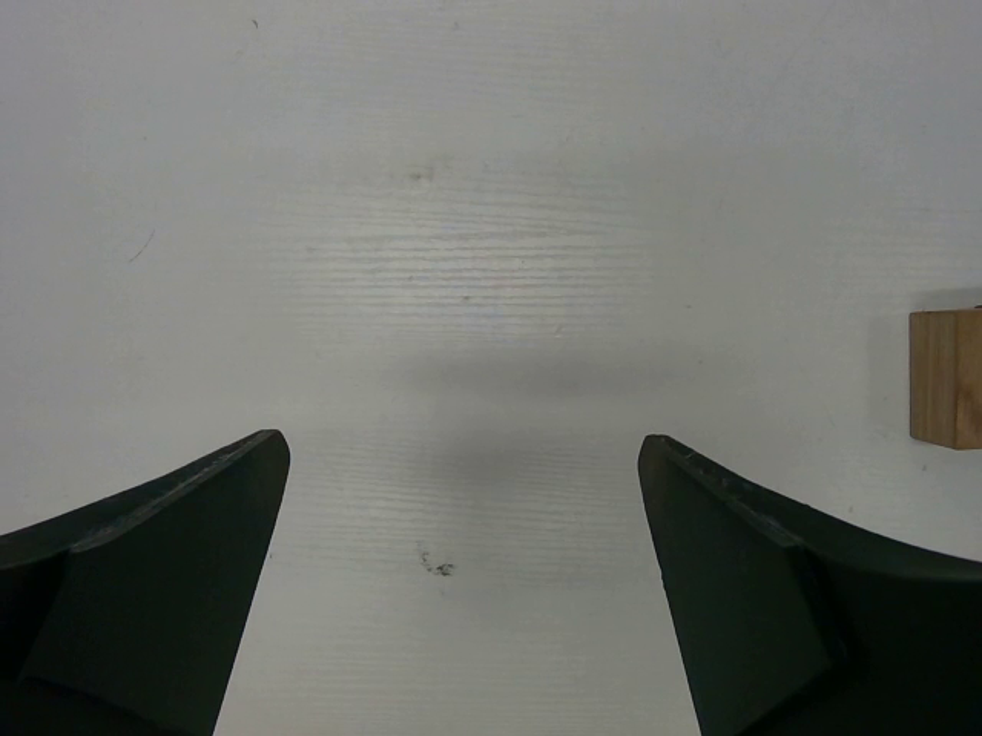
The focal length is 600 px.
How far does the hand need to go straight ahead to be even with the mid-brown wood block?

about 0.093m

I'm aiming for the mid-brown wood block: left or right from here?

right

